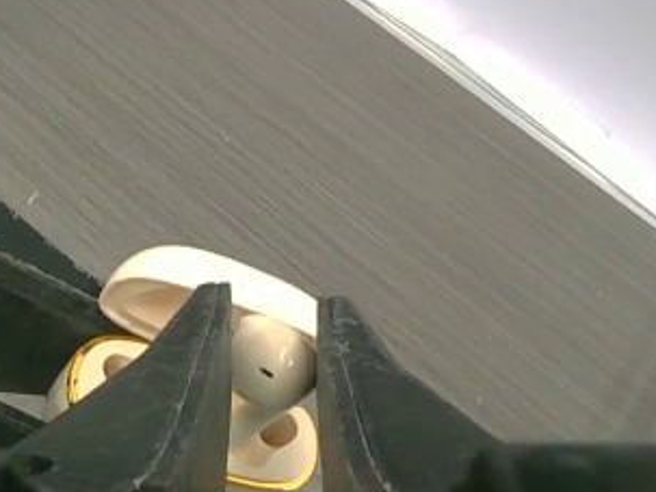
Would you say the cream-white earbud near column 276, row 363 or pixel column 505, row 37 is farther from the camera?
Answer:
Looks like pixel column 505, row 37.
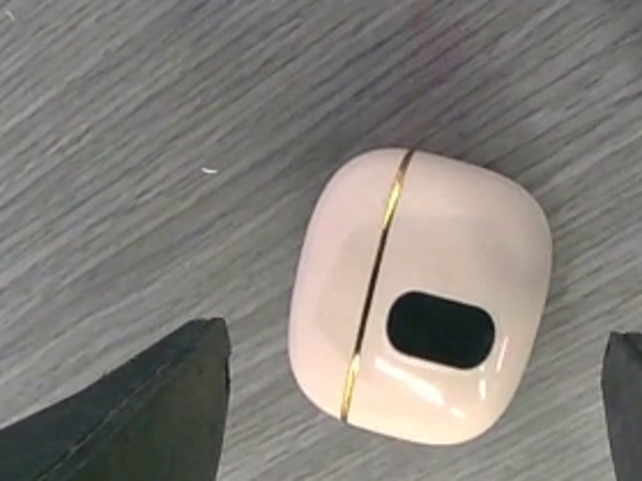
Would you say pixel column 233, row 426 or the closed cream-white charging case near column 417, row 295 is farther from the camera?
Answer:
Looks like pixel column 233, row 426.
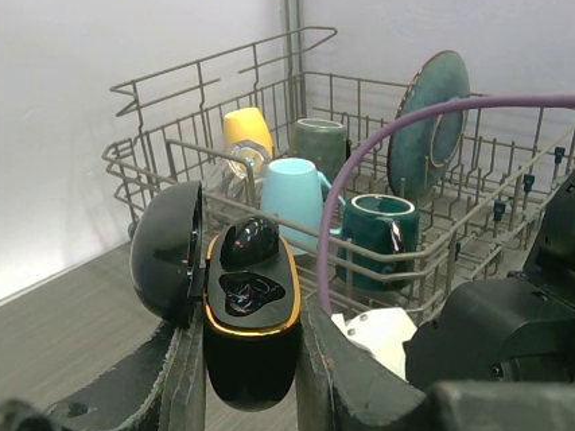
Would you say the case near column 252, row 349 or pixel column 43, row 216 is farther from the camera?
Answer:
Looks like pixel column 43, row 216.
